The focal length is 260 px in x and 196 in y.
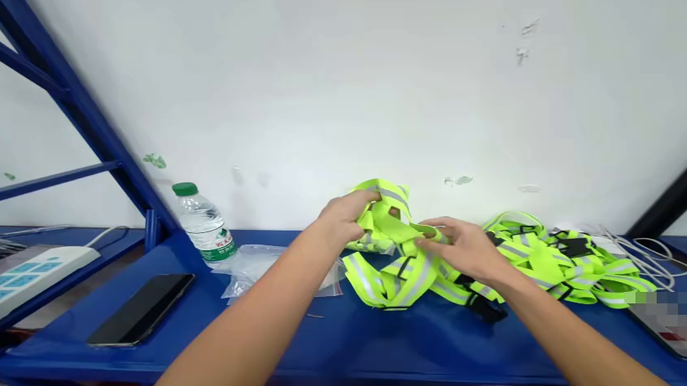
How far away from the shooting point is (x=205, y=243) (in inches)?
18.22

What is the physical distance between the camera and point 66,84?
494 mm

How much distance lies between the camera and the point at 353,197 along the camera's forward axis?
0.310 meters

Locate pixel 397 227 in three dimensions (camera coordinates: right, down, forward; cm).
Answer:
(7.0, 5.9, 32.1)

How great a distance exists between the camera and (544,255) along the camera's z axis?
1.313 ft

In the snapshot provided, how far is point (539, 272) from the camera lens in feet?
1.264

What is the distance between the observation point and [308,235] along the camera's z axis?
26.8 cm

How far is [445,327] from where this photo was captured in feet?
1.333

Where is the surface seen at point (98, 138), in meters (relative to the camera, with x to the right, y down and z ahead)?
(-0.452, -0.128, 0.545)

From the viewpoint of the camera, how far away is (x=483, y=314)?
13.62 inches

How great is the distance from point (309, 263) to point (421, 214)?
0.634m

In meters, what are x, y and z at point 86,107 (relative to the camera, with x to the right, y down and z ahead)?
(-0.440, -0.188, 0.519)

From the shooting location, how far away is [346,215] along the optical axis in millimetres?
290
